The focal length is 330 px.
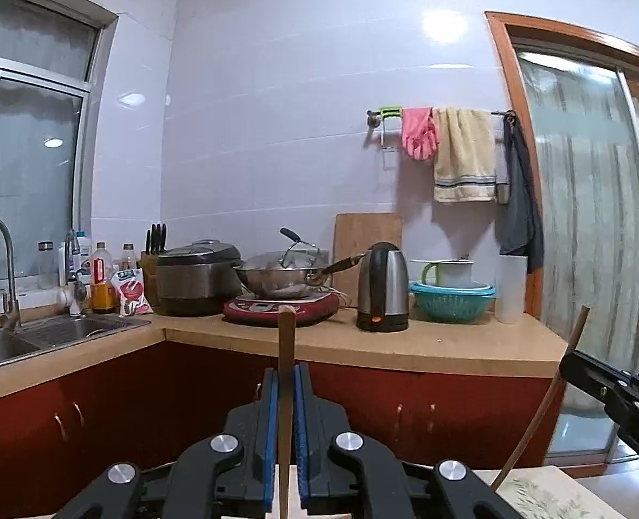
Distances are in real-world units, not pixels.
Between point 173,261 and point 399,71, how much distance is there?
45.20 inches

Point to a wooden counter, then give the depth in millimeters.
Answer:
(418, 344), 741 millimeters

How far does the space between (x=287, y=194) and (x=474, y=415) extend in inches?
42.28

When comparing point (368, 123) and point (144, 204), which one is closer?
point (368, 123)

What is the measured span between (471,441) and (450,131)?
969 mm

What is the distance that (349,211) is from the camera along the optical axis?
1.29 metres

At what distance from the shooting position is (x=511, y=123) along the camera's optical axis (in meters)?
1.00

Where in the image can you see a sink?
(11, 341)

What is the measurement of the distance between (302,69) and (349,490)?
5.123 ft

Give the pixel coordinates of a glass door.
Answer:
[608,254]

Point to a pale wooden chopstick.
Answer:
(286,341)

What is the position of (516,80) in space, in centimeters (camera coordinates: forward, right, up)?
(102.2, 80.4, 73.5)

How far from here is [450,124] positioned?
1.05 metres

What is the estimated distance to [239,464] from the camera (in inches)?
2.71

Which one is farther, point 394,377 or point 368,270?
point 368,270

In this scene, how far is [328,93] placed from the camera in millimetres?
1294

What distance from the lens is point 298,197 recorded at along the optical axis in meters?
1.35

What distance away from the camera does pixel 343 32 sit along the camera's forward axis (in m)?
1.26

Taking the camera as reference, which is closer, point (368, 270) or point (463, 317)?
point (368, 270)

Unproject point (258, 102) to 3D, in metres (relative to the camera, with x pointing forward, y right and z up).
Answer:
(1.399, -0.262, 0.735)

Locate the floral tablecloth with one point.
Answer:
(554, 504)

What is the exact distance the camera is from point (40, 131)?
40.76 inches
